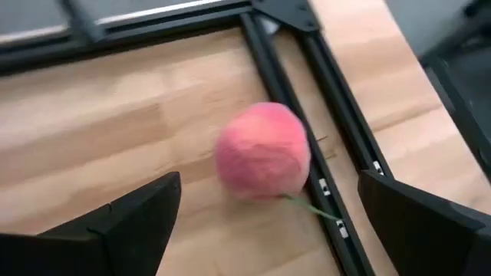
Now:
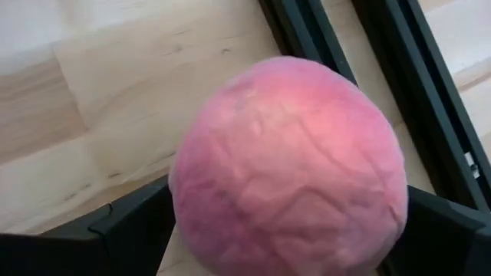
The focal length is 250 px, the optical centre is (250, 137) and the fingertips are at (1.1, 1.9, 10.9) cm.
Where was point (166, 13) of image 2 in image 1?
[211, 82]
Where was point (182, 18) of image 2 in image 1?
[219, 85]
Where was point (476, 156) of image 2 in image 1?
[380, 163]
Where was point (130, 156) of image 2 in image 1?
[189, 151]
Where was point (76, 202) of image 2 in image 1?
[161, 170]
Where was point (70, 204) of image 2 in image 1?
[157, 171]
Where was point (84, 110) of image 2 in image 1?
[169, 127]
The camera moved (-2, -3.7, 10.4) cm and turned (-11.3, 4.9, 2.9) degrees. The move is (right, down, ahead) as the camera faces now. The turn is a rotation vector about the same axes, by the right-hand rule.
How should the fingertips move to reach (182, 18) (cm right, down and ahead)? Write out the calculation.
Same point in image 1: (219, 85)
Lens distortion: small
With the camera's turn undone = (219, 85) rotated by (11.3, -4.9, -2.9) degrees = (190, 32)
Shift in y = 32 − 18 = 14 px
Pixels from centre = 32 − 137 = -105 px
Depth = (focal length × move down − pixels from centre × move ahead) / shift = (250 × (-3.7) − (-105) × 10.4) / 14 = (-925 − (-1092)) / 14 = 167 / 14 = 11.9 cm
Right of the camera = (x − centre x) × depth / focal length = (182 − 250) × 11.9 / 250 = -3.2 cm
Down from the camera = (y − centre y) × depth / focal length = (18 − 137) × 11.9 / 250 = -5.7 cm
Offset = (right, down, depth) − fingertips = (-3.2, -5.7, 11.9) − (1.1, 1.9, 10.9) = (-4.3, -7.6, 1.0) cm
Between the fingers? no
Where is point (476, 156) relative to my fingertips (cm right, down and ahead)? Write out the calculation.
Same point in image 1: (380, 163)
Lens distortion: small
With the camera's turn undone = (380, 163) rotated by (11.3, -4.9, -2.9) degrees = (354, 108)
Shift in x = 354 − 476 = -122 px
Pixels from centre = 354 − 250 = 104 px
Depth = (focal length × move right − pixels from centre × move ahead) / shift = (250 × (-2) − 104 × 10.4) / (-122) = (-500 − 1081.6) / (-122) = -1581.6 / (-122) = 13.0 cm
Right of the camera = (x − centre x) × depth / focal length = (476 − 250) × 13.0 / 250 = 11.8 cm
Down from the camera = (y − centre y) × depth / focal length = (156 − 137) × 13.0 / 250 = 1.0 cm
Offset = (right, down, depth) − fingertips = (11.8, 1.0, 13.0) − (1.1, 1.9, 10.9) = (10.7, -0.9, 2.1) cm
Between the fingers? no
